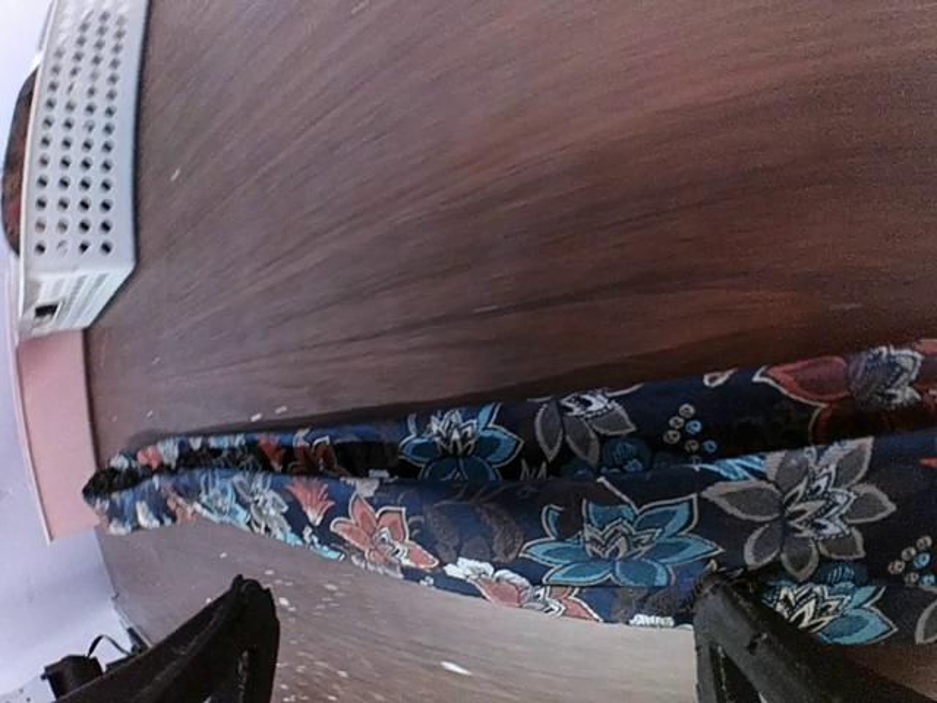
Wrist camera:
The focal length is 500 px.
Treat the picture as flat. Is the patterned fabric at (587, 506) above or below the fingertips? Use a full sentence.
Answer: The patterned fabric at (587, 506) appears above the fingertips in the picture.
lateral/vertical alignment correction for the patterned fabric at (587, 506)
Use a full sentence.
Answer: To face the patterned fabric head-on, the hand should translate 2.1 cm to the right and 2.0 cm up.
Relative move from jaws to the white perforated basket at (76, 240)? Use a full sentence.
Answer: Measured from the fingertips in the gripper frame, the white perforated basket lies 25.4 cm to the left, 5.4 cm up and 18.2 cm forward.
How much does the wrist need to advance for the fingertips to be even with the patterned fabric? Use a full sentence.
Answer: Measured along the approach axis, the fingertips are short of the patterned fabric by 1.1 cm.
